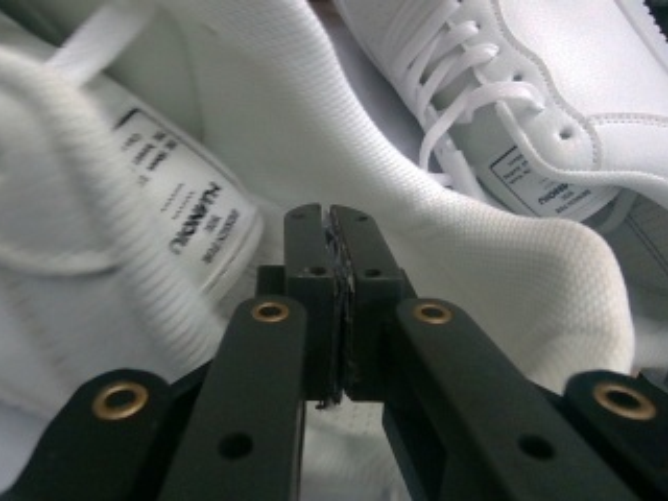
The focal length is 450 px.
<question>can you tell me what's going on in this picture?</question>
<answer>a dark gripper is held over some white shoes that fill most of the view. one shoe at the upper right has its laces showing, and there are printed labels inside the shoes. the gripper isn't holding anything that can be seen.</answer>
<question>Which has the larger distance to the camera, pixel column 30, row 232 or the padded collar @ column 439, row 209?</question>
<answer>The padded collar @ column 439, row 209.</answer>
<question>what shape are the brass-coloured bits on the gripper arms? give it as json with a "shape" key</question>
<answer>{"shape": "ring"}</answer>
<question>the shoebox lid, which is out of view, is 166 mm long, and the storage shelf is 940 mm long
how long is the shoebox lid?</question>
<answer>the shoebox lid is 166 mm long.</answer>
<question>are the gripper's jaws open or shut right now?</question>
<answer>shut, pressed together</answer>
